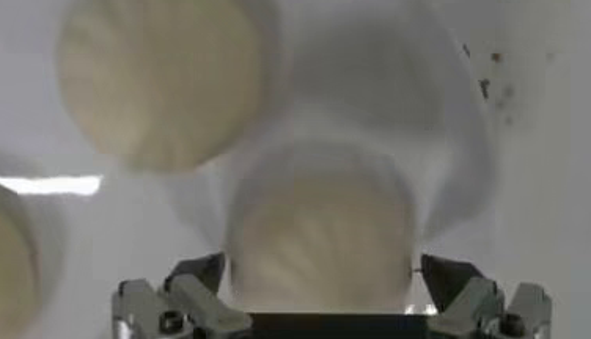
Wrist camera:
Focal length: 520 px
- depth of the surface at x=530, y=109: 255 mm.
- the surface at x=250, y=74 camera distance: 216 mm.
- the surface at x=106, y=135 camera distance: 210 mm.
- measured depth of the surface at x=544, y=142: 260 mm.
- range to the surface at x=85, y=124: 209 mm.
